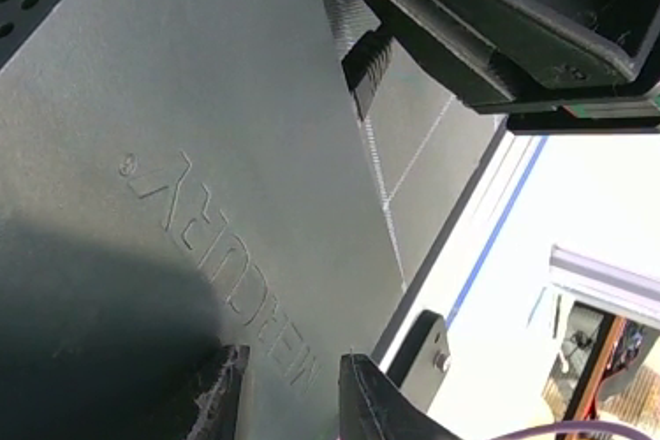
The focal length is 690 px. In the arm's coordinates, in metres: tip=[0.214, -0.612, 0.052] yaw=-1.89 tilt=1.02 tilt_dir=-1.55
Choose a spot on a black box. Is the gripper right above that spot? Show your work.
Black box: at (94, 196)
Going straight down, the gripper lands at: (248, 336)
Error right in the image ≈ -0.036 m
Error up in the image ≈ 0.051 m
Image right, in the arm's axes = (cos(yaw), sin(yaw)) = (cos(-1.89), sin(-1.89)) = (-0.314, -0.949)
Image up, in the arm's axes = (-sin(yaw), cos(yaw)) = (0.949, -0.314)
Move = error right × image right + error up × image up = -0.036 × (-0.314, -0.949) + 0.051 × (0.949, -0.314) = (0.060, 0.018) m
Target = tip + move = (0.214, -0.612) + (0.060, 0.018) = (0.274, -0.594) m
Distance to move = √(0.060² + 0.018²) = 0.063 m
Lined up (within 0.02 m)? 0.063 ≥ 0.02, so no
